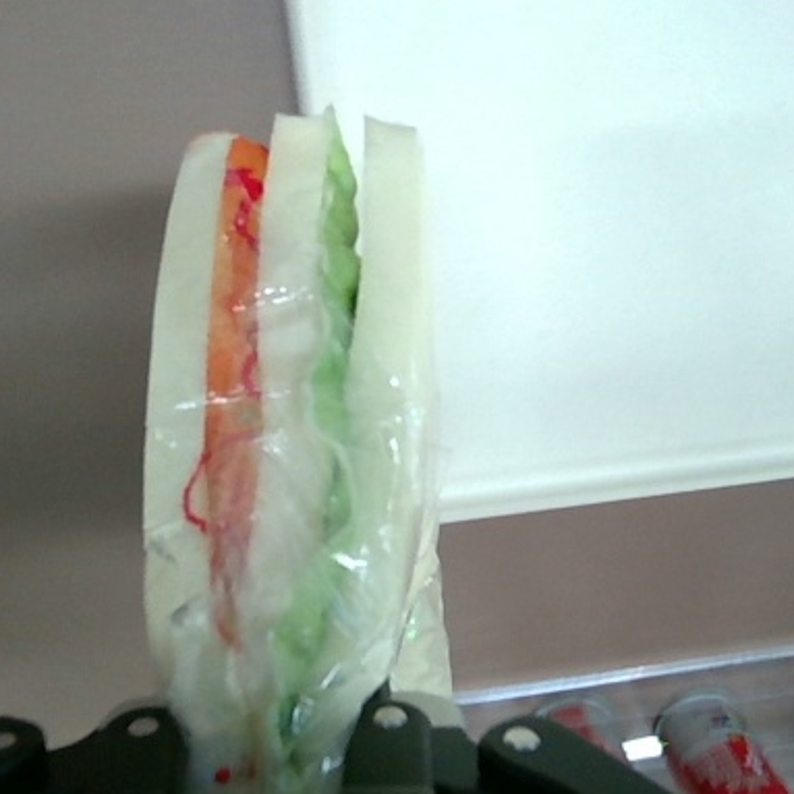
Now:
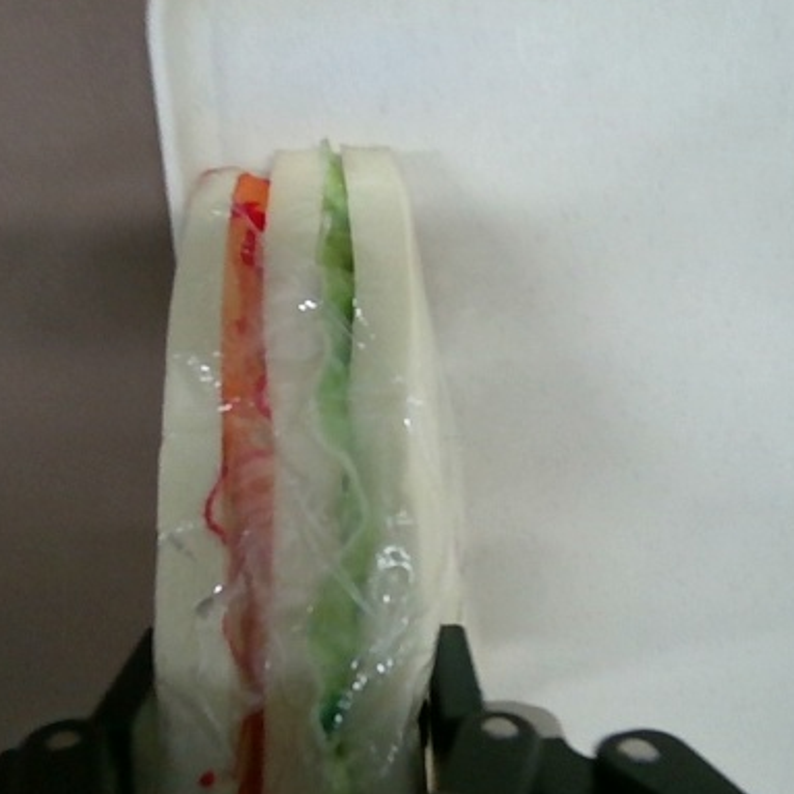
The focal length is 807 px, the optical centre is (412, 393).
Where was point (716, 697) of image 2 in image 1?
[624, 382]
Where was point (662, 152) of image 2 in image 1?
[578, 55]
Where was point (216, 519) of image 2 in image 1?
moved
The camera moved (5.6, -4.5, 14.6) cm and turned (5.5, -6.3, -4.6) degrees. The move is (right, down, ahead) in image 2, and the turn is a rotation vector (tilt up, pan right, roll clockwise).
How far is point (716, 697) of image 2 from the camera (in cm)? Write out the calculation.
Match in image 1: (624, 382)
Lens distortion: small
Corrected for the turn = (624, 382) rotated by (-5.5, 6.3, 4.6) degrees = (720, 482)
Parallax in y = 482 − 697 = -215 px
Pixels from centre = 482 − 393 = 89 px
Depth = (focal length × move down − pixels from centre × move ahead) ÷ parallax = (807 × (-4.5) − 89 × 14.6) ÷ (-215) = (-3631.5 − 1299.4) ÷ (-215) = -4930.9 ÷ (-215) = 22.9 cm
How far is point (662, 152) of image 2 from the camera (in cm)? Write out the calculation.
Match in image 1: (578, 55)
Lens distortion: small
Corrected for the turn = (578, 55) rotated by (-5.5, 6.3, 4.6) degrees = (689, 152)
Parallax in x = 689 − 662 = 27 px
Pixels from centre = 689 − 412 = 277 px
Depth = (focal length × move right − pixels from centre × move ahead) ÷ parallax = (807 × 5.6 − 277 × 14.6) ÷ 27 = (4519.2 − 4044.2) ÷ 27 = 475 ÷ 27 = 17.6 cm
